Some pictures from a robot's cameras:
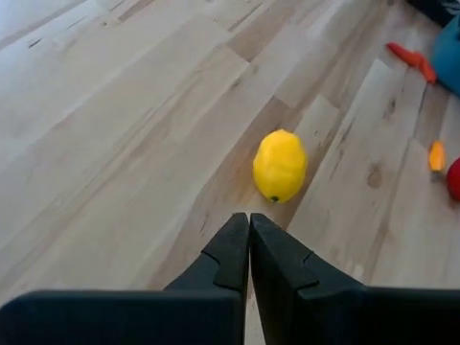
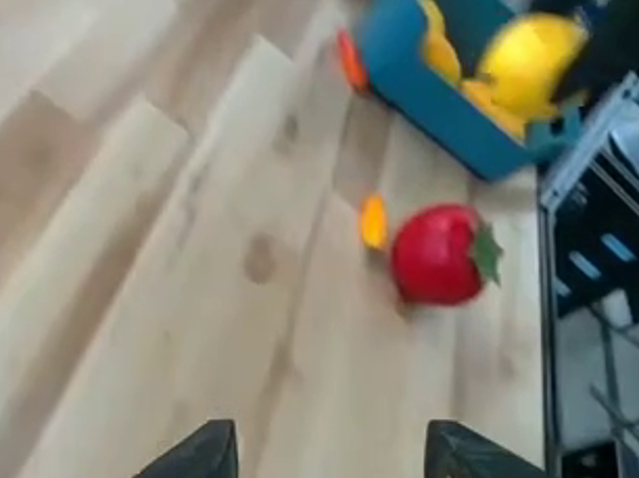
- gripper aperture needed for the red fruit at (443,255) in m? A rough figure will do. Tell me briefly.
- Just about 0.07 metres.
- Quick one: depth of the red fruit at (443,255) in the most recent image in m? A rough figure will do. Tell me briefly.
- Around 0.42 metres.
